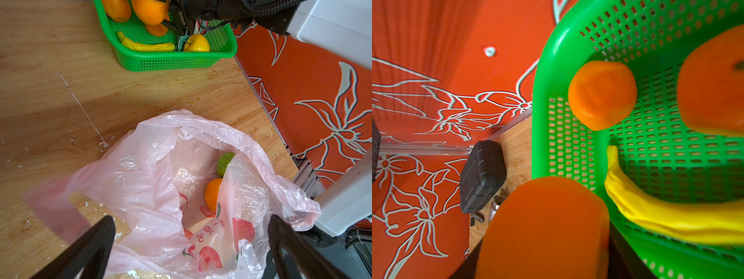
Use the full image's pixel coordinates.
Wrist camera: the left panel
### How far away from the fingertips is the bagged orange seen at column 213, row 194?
27.8 centimetres

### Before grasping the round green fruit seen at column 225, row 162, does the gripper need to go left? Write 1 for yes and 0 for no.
0

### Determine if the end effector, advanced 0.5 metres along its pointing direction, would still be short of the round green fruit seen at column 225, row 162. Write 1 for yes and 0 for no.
0

